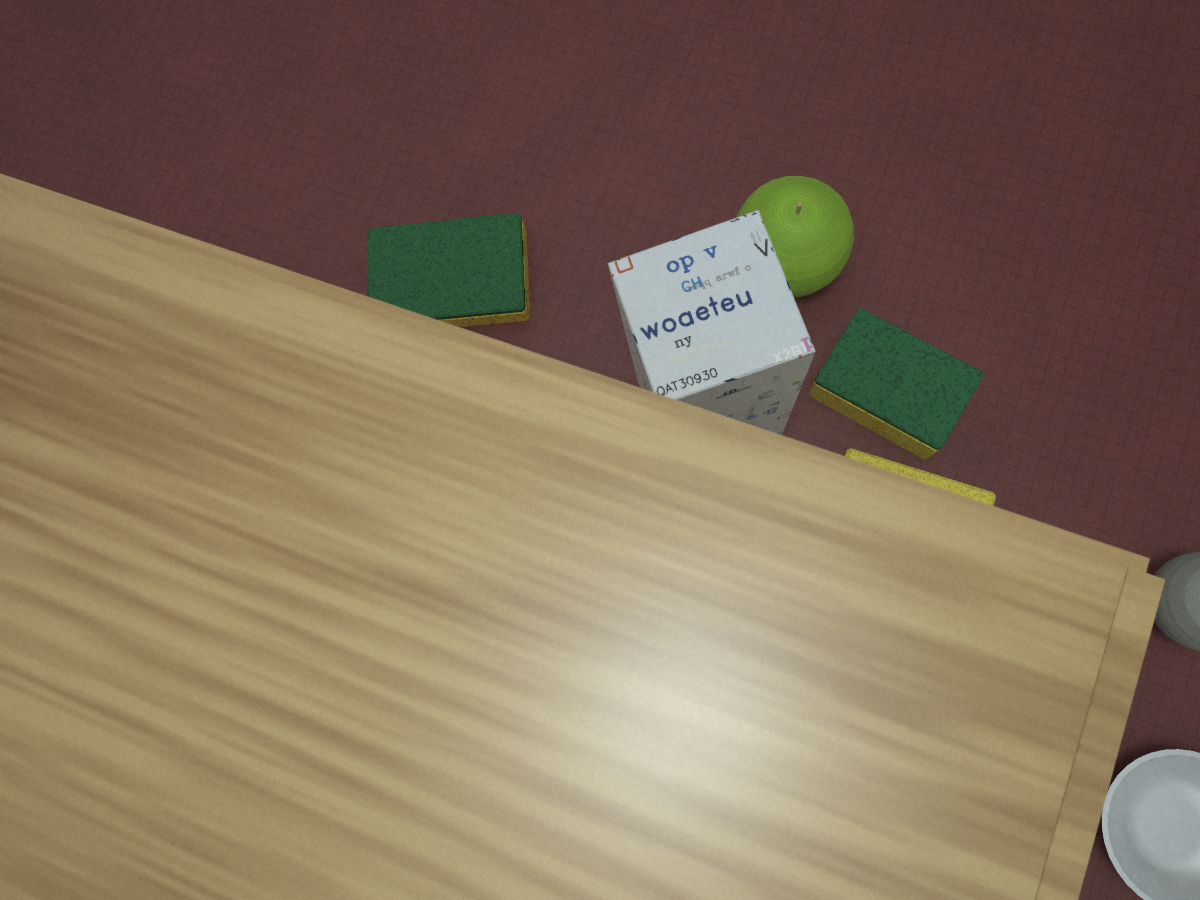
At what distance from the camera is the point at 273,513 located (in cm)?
22.4

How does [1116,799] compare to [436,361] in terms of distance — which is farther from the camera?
[1116,799]

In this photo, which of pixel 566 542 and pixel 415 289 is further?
pixel 415 289

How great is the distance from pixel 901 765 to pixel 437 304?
481 mm

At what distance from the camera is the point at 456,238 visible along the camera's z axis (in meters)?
0.618

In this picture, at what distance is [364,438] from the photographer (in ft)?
0.738

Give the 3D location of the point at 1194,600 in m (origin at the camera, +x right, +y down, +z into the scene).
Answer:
(0.329, 0.083, 0.495)

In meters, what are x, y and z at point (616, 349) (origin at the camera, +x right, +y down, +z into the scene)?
(0.011, -0.069, 0.615)

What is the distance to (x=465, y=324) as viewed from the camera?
625 millimetres

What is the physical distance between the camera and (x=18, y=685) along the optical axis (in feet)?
0.729

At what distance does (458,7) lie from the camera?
68.3 cm

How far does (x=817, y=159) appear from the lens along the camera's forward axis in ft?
2.054

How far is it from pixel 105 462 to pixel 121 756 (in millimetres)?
74

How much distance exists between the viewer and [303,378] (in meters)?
0.230

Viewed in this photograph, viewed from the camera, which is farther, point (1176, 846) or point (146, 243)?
point (1176, 846)

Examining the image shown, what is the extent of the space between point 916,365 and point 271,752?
45.3 centimetres

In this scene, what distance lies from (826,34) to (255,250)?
0.446 meters

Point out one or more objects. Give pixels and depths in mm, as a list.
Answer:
- box (716, 323): 400 mm
